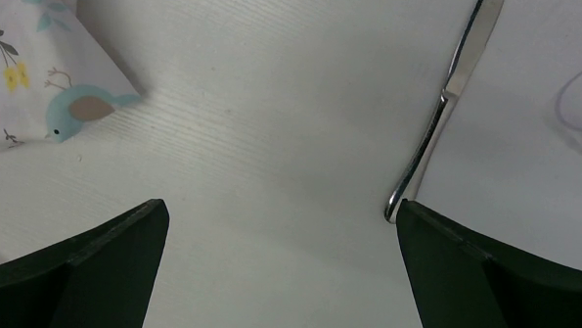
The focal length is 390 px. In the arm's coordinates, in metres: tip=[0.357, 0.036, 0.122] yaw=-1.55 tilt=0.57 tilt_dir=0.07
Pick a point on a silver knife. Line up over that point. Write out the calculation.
Silver knife: pixel (488, 8)
Going straight down, the gripper lands at: (288, 134)
Gap right in the picture: about 0.124 m
Gap up in the picture: about 0.080 m
Picture right, in the arm's axes = (cos(yaw), sin(yaw)) = (cos(-1.55), sin(-1.55)) = (0.021, -1.000)
Picture up, in the arm's axes = (-sin(yaw), cos(yaw)) = (1.000, 0.021)
Move = gap right * picture right + gap up * picture up = 0.124 * (0.021, -1.000) + 0.080 * (1.000, 0.021) = (0.083, -0.122) m
Goal = tip + move = (0.357, 0.036) + (0.083, -0.122) = (0.440, -0.086) m
Length of the move = sqrt(0.083^2 + (-0.122)^2) = 0.148 m
Already lined up (within 0.02 m)? 0.148 >= 0.02, so no
